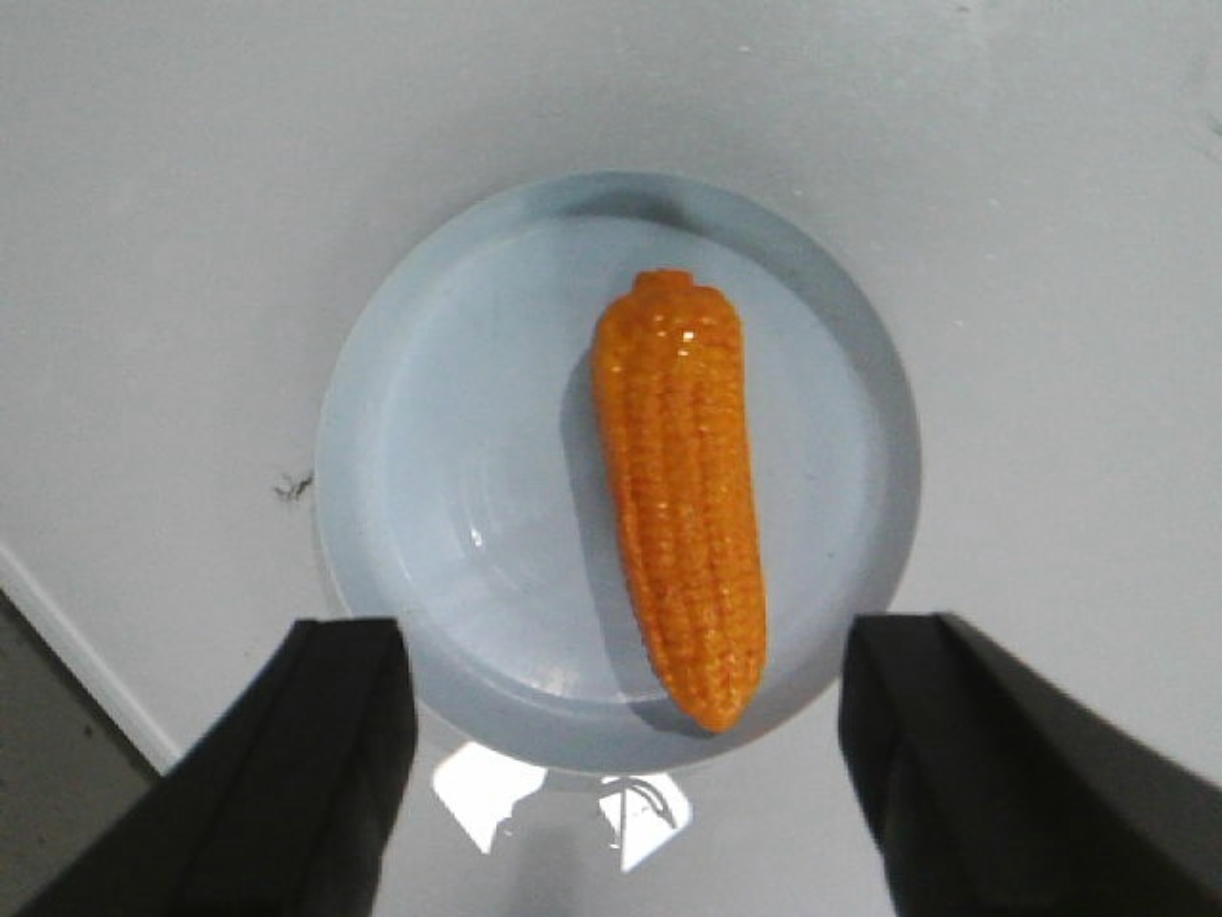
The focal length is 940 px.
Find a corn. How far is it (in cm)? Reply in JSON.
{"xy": [669, 339], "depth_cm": 25.7}
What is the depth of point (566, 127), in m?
0.300
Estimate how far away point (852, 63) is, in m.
0.296
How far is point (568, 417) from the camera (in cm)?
30.3
